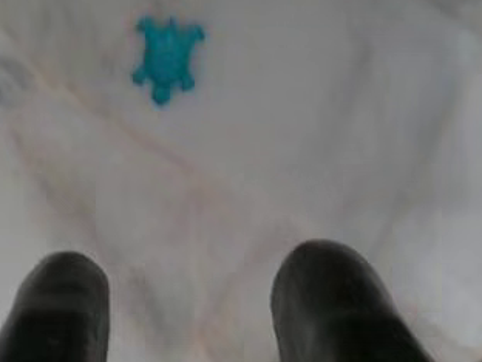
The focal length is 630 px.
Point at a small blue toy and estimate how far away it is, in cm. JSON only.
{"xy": [170, 44], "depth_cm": 65.2}
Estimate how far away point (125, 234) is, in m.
0.665
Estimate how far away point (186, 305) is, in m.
0.659
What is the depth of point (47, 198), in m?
0.671
